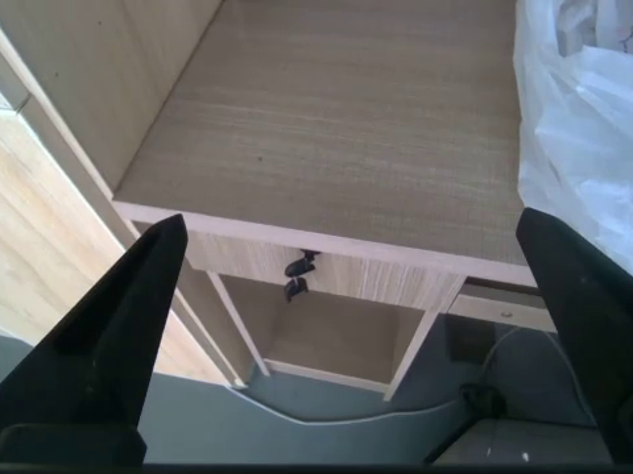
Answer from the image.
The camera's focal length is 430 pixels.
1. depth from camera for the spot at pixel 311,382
Around 977 mm
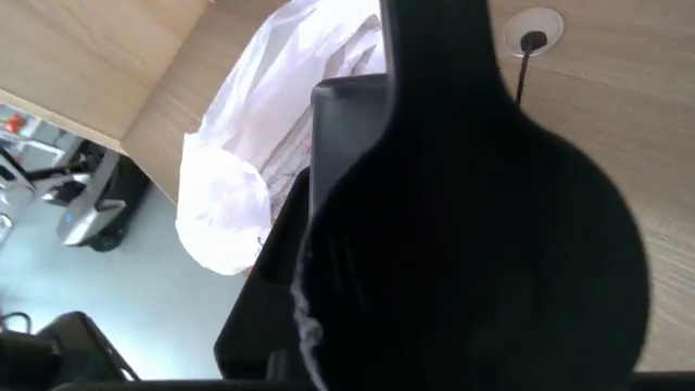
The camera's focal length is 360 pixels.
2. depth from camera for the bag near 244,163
Around 380 mm
